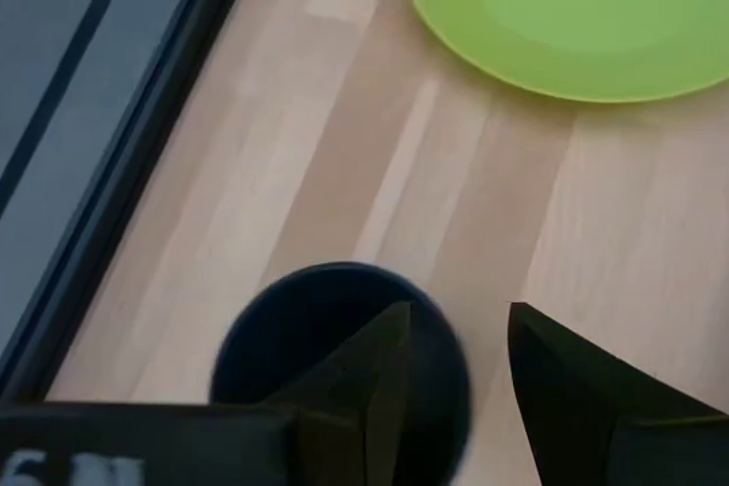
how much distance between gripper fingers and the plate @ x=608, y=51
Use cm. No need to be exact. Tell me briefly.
My estimate: 23 centimeters.
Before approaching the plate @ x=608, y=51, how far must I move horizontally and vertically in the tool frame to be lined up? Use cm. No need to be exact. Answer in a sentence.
The gripper should go 10 centimeters right and 8 centimeters up.
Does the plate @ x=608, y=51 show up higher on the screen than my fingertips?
Yes.
